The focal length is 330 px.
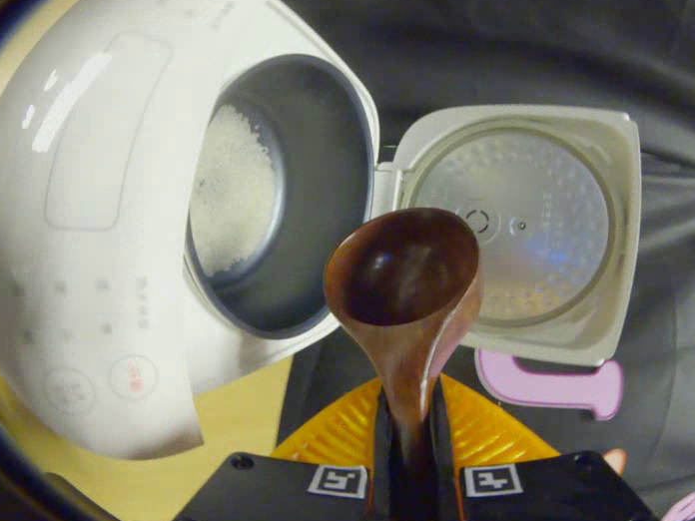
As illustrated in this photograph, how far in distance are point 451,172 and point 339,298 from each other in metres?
0.187

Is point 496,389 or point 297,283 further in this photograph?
point 496,389

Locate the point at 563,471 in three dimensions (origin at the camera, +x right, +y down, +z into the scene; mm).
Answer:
(50, 64, 50)

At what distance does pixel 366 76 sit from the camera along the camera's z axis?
0.529 m

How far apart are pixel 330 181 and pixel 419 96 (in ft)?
1.328

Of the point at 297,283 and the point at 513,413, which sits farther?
the point at 513,413

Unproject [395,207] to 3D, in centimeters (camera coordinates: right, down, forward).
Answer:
(4.4, -5.6, 29.1)

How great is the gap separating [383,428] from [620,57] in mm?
615

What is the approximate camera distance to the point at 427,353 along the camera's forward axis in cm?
11.0

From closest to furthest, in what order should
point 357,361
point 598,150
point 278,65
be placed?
point 278,65 → point 598,150 → point 357,361

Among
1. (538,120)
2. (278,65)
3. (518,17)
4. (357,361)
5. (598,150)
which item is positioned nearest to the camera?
(278,65)

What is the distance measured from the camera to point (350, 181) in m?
0.276

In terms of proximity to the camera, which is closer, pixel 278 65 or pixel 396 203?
pixel 278 65

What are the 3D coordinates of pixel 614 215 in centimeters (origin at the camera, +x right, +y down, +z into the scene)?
(19.5, -3.8, 17.4)

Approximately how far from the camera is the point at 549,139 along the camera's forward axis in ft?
0.672

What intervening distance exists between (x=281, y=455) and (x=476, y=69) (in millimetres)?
616

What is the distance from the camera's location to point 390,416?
0.104 m

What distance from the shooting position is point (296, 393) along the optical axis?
590 millimetres

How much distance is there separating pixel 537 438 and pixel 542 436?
48.7 centimetres

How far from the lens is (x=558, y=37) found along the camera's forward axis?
0.956 ft

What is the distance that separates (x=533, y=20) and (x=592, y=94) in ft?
0.657

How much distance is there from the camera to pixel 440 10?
330mm

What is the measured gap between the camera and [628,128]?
0.502 feet
